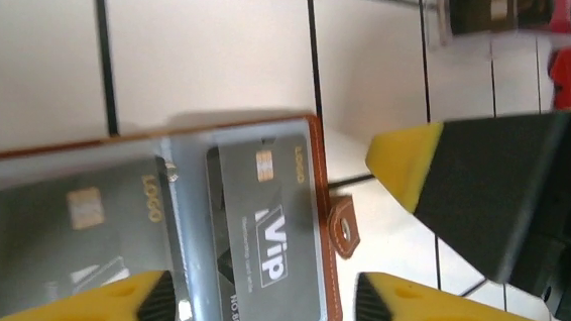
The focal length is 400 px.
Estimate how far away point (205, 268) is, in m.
0.144
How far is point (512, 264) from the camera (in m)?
0.132
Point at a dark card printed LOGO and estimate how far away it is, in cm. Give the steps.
Position in the image: (271, 222)
Edges: (269, 211), (275, 281)
Size in the image = sqrt((275 - 269)^2 + (281 - 211)^2) = 70 px
Physical size ≈ 3.0 cm
Distance from the camera = focal length * physical size / size in the image = 400 * 3.0 / 70 = 17.1 cm
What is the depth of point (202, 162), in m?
0.143
